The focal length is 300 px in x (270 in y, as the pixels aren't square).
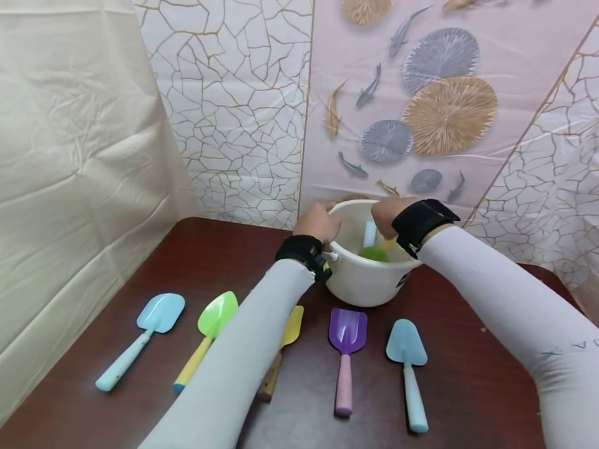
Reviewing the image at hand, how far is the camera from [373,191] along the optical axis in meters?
0.671

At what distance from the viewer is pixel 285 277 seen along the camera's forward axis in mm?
434

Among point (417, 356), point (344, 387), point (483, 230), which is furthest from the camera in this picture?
point (483, 230)

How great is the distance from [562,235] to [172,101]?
0.908 meters

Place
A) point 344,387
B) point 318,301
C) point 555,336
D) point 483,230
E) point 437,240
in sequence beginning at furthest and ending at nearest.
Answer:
1. point 483,230
2. point 318,301
3. point 344,387
4. point 437,240
5. point 555,336

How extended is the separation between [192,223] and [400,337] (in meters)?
0.611

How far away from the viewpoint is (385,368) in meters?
0.531

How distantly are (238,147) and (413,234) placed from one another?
421 millimetres

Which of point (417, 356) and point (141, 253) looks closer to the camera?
point (417, 356)

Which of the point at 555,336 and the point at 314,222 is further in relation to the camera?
the point at 314,222

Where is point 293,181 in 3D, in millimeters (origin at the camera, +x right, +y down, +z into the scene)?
(-13, -114, 712)

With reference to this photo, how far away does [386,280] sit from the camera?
0.565 metres

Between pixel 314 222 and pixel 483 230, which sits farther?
pixel 483 230

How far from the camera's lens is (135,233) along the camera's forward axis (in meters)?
0.666

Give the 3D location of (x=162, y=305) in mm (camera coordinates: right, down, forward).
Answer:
(-261, 171, 582)

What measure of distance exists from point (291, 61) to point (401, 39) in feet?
0.593

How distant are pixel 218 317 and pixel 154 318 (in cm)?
11.6

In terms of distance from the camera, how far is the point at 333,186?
0.691 meters

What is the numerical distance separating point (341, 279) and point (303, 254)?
15.0cm

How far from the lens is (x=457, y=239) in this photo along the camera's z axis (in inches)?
14.17

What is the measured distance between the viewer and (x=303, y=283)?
1.505 ft

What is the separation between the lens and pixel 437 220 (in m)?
0.395

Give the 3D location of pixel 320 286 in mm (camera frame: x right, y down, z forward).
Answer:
(44, 142, 626)
